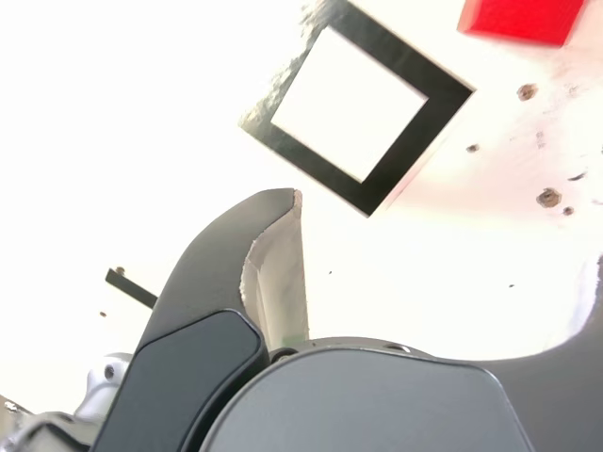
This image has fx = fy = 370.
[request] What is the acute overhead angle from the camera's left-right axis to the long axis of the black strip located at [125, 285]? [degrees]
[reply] 32°
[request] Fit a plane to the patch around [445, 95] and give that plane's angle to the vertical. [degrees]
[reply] 90°
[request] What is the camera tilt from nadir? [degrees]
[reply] 29°
